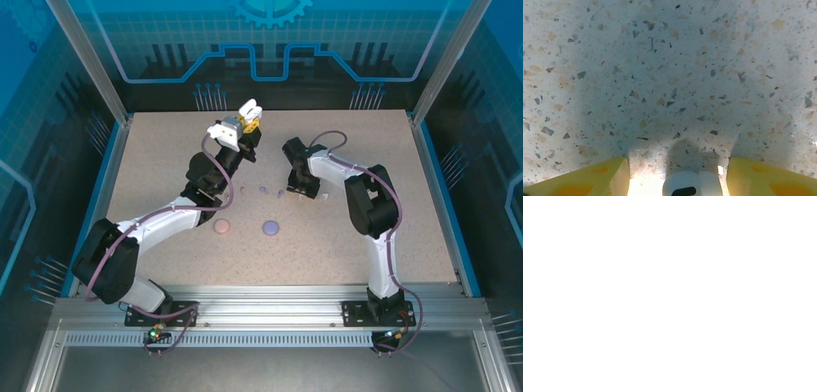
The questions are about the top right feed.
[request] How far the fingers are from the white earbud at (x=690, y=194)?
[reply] 1.3 cm
